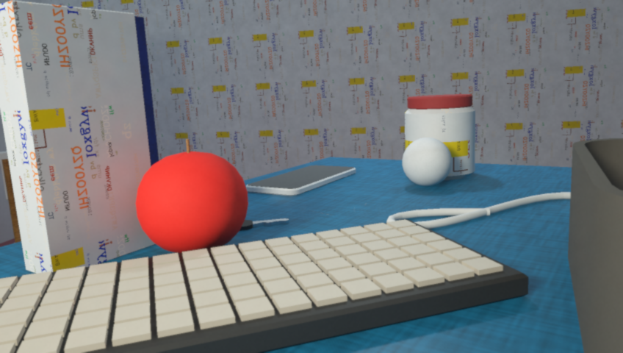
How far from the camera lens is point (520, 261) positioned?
0.331 metres

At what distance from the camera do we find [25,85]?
1.039 ft

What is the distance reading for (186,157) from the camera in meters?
0.361

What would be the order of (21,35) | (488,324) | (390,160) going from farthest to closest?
(390,160)
(21,35)
(488,324)

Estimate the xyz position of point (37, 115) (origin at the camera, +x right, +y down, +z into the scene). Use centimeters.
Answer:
(-17.9, -4.0, 32.4)

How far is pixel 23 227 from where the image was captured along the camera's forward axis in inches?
13.85

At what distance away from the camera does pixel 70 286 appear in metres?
0.281

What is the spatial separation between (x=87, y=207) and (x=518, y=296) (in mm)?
291

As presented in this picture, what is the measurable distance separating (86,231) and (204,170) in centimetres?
9.7

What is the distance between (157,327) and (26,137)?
0.181 metres

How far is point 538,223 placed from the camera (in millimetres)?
412

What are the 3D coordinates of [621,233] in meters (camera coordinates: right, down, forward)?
(0.114, 0.021, 0.183)

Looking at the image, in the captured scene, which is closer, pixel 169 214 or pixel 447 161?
pixel 169 214

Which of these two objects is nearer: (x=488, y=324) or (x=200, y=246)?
(x=488, y=324)

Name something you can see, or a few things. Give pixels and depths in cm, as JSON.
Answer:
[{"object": "key", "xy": [251, 223], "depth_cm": 44.3}, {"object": "box", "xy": [73, 132], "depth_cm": 34.4}, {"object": "jar", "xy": [444, 127], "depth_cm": 59.4}]

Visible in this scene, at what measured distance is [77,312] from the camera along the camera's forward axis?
24.7 cm

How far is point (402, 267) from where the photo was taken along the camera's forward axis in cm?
28.5
